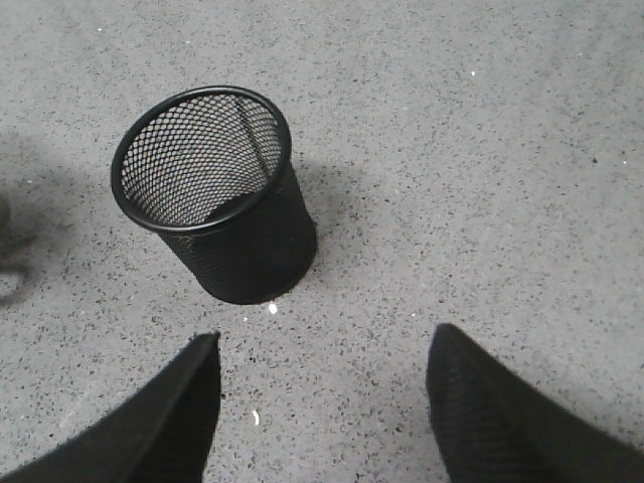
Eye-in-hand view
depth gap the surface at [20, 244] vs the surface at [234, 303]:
49mm.
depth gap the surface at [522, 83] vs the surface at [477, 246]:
59mm.
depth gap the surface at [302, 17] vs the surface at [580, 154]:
110mm.
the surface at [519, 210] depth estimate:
305mm.
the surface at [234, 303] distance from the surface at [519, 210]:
183mm.
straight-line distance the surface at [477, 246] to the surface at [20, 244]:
308mm.
